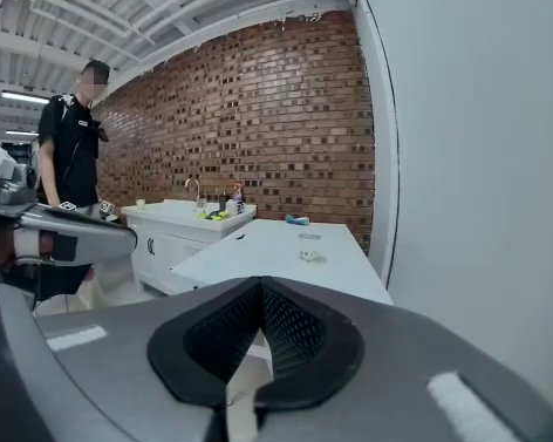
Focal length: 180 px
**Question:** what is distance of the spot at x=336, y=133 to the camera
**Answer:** about 1079 mm

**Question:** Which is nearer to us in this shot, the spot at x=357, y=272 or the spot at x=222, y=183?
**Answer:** the spot at x=357, y=272

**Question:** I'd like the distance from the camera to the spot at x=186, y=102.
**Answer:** about 1315 mm

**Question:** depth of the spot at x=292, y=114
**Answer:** about 1122 mm

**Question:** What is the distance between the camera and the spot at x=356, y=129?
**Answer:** about 1040 mm

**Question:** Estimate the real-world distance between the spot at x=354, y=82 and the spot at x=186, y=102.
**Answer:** about 1475 mm

